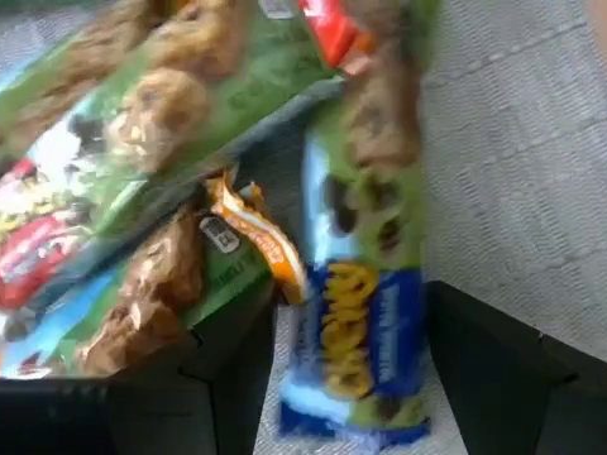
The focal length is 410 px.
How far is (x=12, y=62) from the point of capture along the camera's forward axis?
13.7cm

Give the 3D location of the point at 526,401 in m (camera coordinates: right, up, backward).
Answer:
(0.035, -0.028, -0.062)

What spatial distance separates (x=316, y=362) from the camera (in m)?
0.09

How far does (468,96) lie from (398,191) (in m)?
0.04

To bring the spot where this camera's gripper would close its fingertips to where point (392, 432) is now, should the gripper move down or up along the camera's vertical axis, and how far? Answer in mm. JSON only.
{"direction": "down", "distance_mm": 26}

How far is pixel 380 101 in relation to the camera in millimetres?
89

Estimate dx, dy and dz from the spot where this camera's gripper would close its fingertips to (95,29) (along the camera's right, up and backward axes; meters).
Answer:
(-0.069, 0.072, 0.000)

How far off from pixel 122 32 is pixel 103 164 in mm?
37

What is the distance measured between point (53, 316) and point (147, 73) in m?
0.07

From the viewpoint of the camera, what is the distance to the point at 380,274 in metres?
0.09

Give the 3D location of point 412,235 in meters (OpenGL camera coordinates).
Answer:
(0.025, -0.002, -0.092)

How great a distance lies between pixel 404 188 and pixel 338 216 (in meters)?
0.02

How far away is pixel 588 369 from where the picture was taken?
6.0cm

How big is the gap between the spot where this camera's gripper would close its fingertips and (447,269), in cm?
2.5

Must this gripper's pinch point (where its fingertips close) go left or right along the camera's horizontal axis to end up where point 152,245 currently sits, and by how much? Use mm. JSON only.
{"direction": "left", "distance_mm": 52}

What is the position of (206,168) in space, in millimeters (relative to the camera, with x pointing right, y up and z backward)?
(-23, 14, -98)

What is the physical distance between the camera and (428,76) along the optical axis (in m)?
0.11

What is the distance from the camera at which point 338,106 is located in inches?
3.59

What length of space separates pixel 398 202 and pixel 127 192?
0.06 metres

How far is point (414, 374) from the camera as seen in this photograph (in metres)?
0.09

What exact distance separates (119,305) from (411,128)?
0.08 metres

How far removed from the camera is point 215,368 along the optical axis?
0.06 meters
